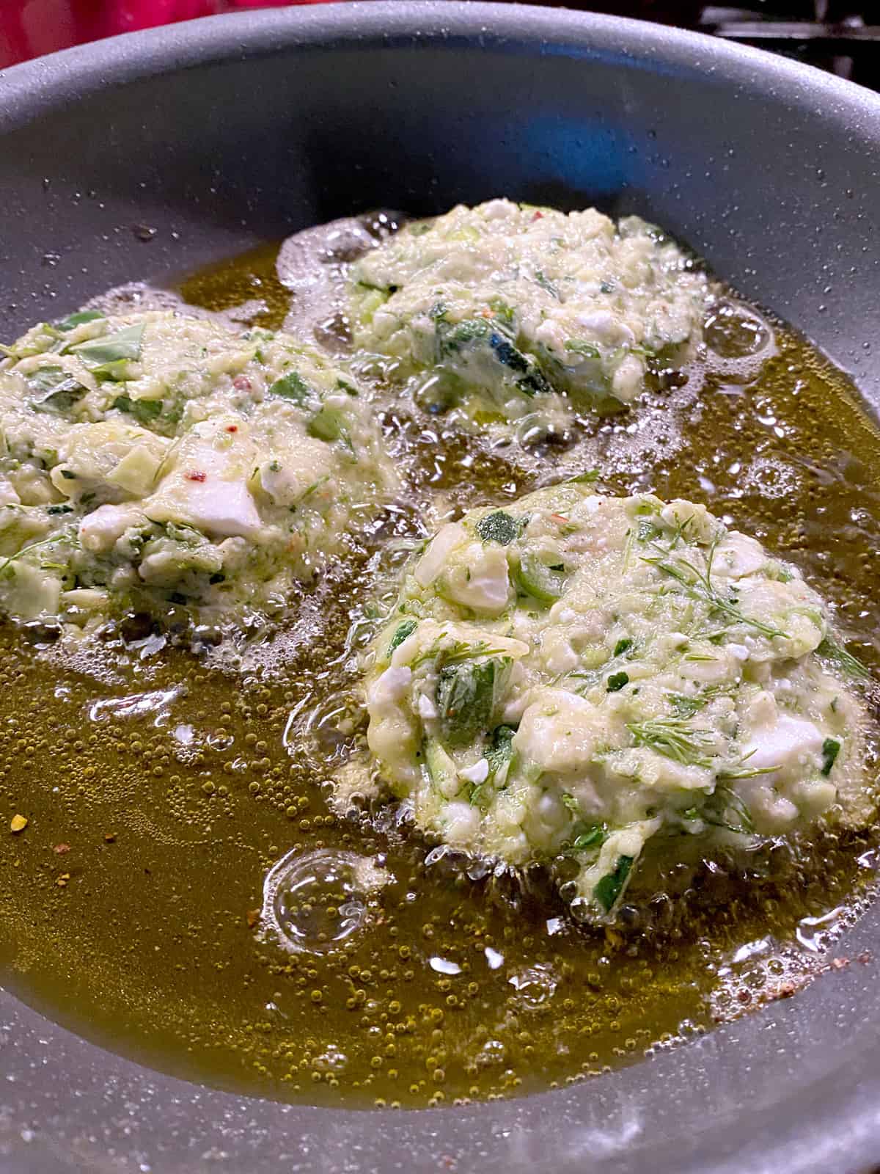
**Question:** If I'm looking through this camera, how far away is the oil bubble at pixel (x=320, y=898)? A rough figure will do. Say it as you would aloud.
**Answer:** Nineteen centimetres

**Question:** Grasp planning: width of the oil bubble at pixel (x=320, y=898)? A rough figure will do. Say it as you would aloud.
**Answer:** Two centimetres

